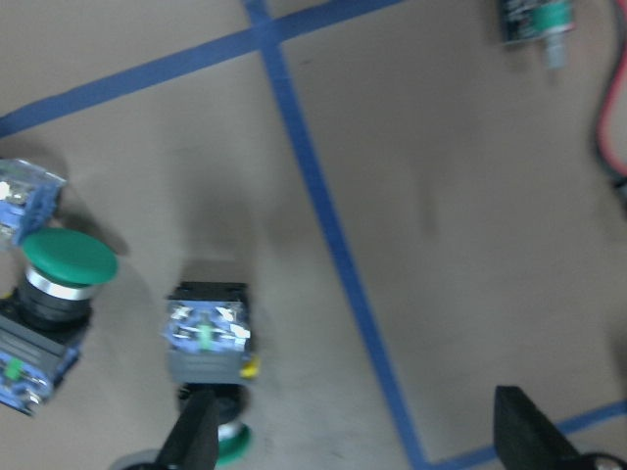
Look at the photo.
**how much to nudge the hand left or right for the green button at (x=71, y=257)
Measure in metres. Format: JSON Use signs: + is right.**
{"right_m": -0.116}

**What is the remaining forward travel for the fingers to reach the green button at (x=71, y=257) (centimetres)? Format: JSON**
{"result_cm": 3.6}

